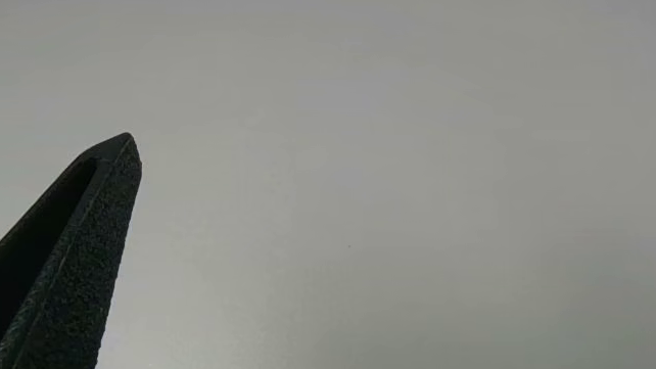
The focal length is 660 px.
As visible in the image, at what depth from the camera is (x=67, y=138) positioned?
0.338 metres

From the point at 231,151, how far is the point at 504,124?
0.448 ft

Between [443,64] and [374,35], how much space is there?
47 mm

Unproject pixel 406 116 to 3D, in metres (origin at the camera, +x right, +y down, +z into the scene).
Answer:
(0.040, -0.035, 0.335)

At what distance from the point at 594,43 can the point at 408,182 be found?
15.1cm

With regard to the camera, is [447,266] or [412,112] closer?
[447,266]

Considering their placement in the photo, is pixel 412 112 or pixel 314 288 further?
pixel 412 112

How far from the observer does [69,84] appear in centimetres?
36.8

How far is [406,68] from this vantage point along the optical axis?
1.177 feet

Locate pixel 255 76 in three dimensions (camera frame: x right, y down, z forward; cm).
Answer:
(-3.9, -5.9, 36.2)

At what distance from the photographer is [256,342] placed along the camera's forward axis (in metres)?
0.258

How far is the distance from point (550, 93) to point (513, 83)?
20 millimetres

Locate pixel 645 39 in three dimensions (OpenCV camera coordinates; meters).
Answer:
(0.182, -0.083, 0.367)

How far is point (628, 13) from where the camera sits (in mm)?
381

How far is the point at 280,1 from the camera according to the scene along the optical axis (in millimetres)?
407

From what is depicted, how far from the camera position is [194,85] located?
1.181 ft

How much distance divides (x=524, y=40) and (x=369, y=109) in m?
0.106

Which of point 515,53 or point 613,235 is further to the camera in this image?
point 515,53

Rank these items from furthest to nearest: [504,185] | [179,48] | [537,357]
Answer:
[179,48], [504,185], [537,357]

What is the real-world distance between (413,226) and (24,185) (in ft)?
0.606

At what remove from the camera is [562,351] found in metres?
0.247

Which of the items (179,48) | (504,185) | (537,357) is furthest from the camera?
(179,48)

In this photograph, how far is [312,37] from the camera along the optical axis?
1.258 feet
